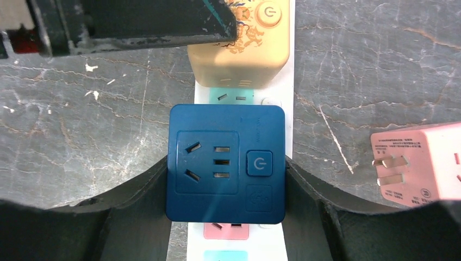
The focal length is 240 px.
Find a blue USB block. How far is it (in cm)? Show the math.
Pixel: (226, 181)
Edge pixels: (167, 163), (285, 164)
Apparent size = √((285 - 167)² + (164 - 163)²) = 118 px
Real size ≈ 5.8 cm
Distance = focal length · real size / apparent size = 240 · 5.8 / 118 = 11.8 cm
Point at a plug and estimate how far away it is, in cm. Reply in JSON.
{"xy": [417, 151], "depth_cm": 16.7}
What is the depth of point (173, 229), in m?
0.203
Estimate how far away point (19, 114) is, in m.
0.203
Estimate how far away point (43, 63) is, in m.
0.207
